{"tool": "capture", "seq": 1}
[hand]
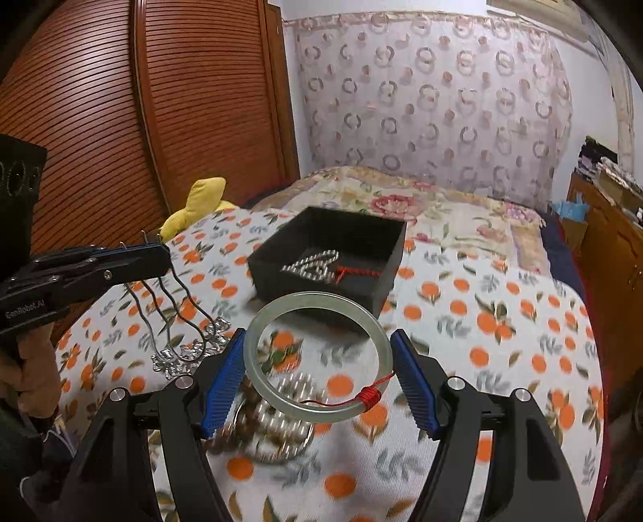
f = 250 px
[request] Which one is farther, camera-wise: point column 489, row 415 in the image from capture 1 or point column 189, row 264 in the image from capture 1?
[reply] point column 189, row 264 in the image from capture 1
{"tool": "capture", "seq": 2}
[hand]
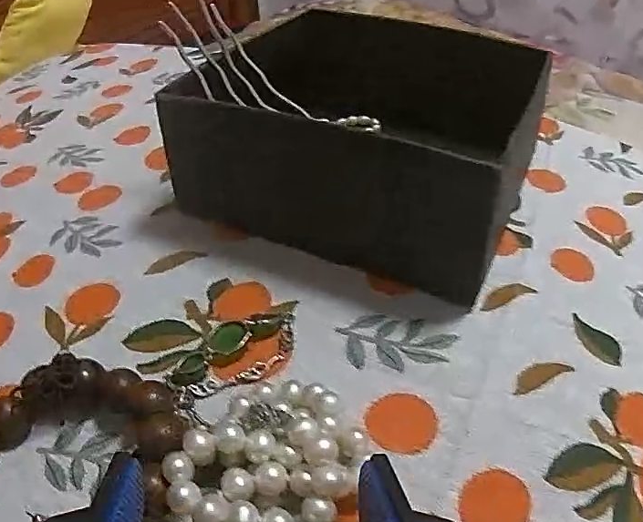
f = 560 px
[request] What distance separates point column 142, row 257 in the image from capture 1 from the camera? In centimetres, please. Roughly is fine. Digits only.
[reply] 11
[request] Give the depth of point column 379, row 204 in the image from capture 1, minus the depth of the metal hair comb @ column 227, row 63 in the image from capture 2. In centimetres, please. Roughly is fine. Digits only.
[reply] 86
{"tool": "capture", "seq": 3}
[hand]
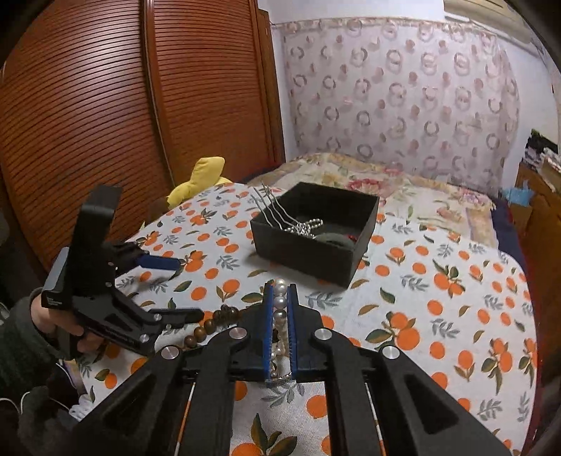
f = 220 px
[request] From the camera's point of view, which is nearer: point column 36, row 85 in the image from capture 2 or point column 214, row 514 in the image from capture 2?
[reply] point column 214, row 514 in the image from capture 2
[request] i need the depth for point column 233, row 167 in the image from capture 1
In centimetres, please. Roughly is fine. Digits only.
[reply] 101
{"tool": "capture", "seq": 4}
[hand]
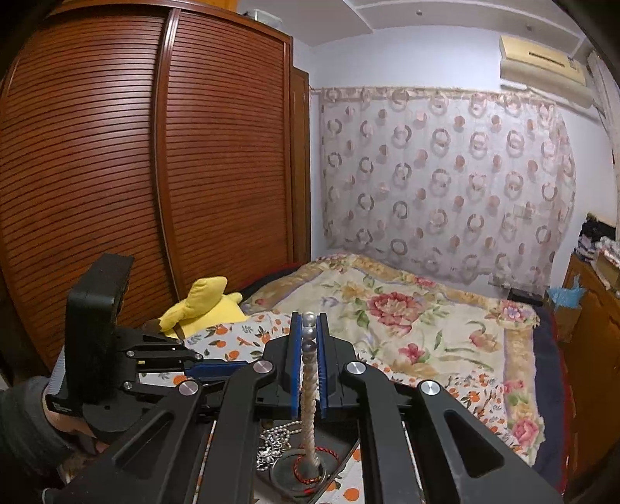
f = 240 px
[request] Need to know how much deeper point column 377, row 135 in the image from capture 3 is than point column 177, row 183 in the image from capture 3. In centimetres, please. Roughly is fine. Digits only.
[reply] 88
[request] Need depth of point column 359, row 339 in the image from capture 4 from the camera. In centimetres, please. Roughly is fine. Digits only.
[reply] 84
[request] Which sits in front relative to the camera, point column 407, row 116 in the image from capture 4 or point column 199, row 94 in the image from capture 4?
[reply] point column 199, row 94 in the image from capture 4
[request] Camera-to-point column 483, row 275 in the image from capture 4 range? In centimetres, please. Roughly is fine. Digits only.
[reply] 158
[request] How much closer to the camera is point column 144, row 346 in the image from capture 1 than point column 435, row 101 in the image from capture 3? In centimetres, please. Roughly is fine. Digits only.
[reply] 104
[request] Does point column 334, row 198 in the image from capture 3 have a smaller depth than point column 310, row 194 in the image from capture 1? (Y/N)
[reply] Y
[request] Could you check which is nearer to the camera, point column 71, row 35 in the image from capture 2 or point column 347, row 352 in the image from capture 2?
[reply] point column 347, row 352 in the image from capture 2
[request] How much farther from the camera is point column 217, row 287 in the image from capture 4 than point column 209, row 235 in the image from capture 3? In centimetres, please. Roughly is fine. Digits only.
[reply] 31
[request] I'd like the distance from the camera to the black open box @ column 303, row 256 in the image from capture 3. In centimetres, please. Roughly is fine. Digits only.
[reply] 24
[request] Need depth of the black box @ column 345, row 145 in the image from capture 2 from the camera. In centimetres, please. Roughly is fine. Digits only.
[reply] 17
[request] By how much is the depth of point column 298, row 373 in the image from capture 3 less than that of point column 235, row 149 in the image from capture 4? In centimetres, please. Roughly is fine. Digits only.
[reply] 86
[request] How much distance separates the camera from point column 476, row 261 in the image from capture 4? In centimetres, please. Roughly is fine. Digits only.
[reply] 159
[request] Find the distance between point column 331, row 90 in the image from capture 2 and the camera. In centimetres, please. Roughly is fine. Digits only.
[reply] 30
